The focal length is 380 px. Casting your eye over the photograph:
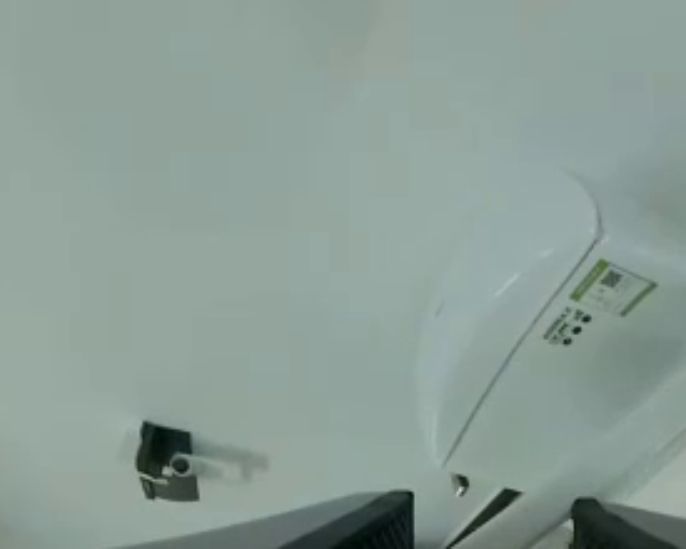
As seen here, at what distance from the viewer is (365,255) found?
605 millimetres

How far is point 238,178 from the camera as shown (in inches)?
21.84

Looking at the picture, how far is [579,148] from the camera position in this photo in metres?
0.480

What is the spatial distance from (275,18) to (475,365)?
18.42 inches

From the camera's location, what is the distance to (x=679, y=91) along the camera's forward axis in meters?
0.404

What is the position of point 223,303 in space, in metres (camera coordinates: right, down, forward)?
(-0.202, 0.045, 0.666)

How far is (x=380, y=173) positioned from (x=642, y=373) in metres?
0.428

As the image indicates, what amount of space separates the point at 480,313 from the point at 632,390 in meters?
0.209

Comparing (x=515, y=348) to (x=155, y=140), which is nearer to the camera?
(x=515, y=348)

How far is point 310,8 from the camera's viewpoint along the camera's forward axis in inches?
17.16

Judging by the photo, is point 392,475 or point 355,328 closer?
point 355,328

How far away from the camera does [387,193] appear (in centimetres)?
55.0

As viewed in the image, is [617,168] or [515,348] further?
[617,168]

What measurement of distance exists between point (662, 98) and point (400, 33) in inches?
16.06

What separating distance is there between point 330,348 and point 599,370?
486mm

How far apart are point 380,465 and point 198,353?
52.7 cm

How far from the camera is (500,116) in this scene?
1.557 ft

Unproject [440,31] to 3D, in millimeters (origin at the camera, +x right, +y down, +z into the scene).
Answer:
(100, -310, 431)

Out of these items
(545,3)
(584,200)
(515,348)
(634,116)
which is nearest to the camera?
(584,200)

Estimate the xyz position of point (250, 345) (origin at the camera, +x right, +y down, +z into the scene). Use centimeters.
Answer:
(-17.0, 12.5, 71.0)

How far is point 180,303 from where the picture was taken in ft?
2.194

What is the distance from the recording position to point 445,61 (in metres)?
0.450

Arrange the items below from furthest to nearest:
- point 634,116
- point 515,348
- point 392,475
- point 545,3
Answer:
point 392,475 → point 634,116 → point 545,3 → point 515,348
